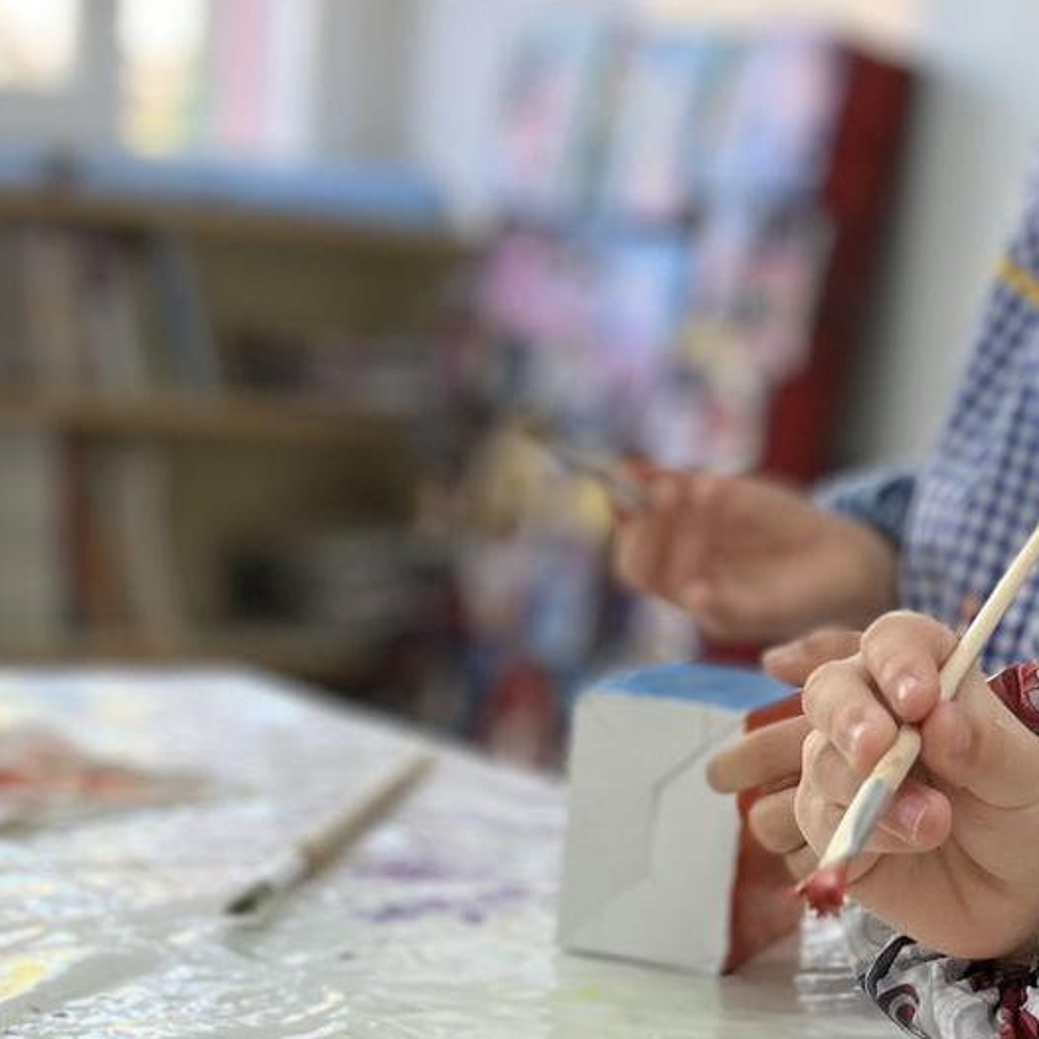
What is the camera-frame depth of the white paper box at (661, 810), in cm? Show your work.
Opposite edges: (684, 663), (684, 975)
Real span across the line of sight: about 11.8 cm
Span in the image = 975 - 663 = 312 px
Focal length: about 2960 px
Distance = focal length * real span / span in the image = 2960 * 11.8 / 312 = 111.9 cm
